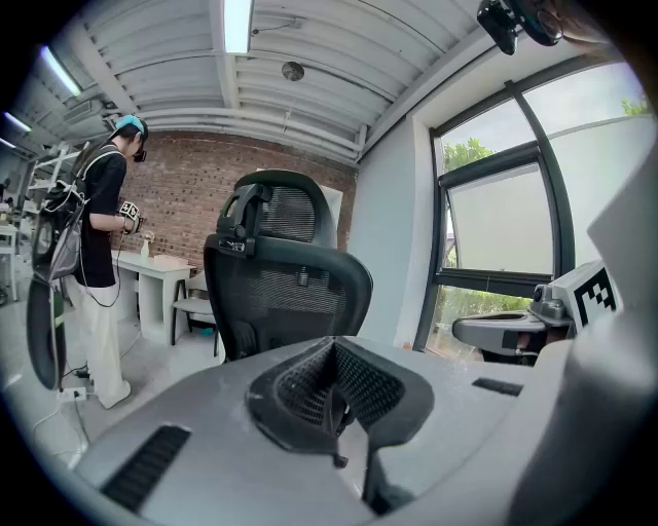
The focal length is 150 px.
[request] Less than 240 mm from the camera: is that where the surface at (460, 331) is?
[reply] Yes
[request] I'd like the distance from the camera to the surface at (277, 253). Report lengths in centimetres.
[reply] 25.6 cm
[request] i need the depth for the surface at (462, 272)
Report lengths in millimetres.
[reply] 912 mm
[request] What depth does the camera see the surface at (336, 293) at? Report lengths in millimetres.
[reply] 261 mm
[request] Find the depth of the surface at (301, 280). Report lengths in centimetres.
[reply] 28.4 cm
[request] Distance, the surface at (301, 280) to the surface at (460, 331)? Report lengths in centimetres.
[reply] 25.8 cm
